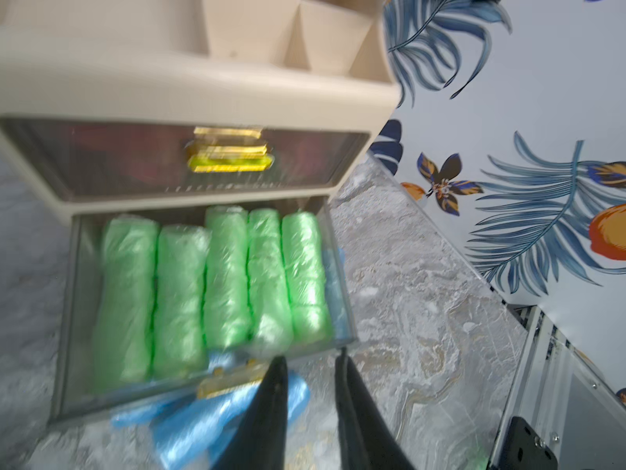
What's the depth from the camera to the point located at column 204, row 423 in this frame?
That's 9.2 inches.
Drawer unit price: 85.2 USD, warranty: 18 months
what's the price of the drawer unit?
The drawer unit costs 85.2 USD.
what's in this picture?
A cream drawer unit on a grey marbled surface with its lower drawer pulled out, showing green plastic-wrapped rolls, next to a patterned white wall.
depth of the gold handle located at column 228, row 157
Looks like 6.1 inches.
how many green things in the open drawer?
Five
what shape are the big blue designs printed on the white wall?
They're shaped like feathery palm fronds.
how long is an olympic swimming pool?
An Olympic swimming pool is 50 metres long.
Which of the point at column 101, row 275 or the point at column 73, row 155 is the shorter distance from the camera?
It looks like the point at column 73, row 155 is nearer.
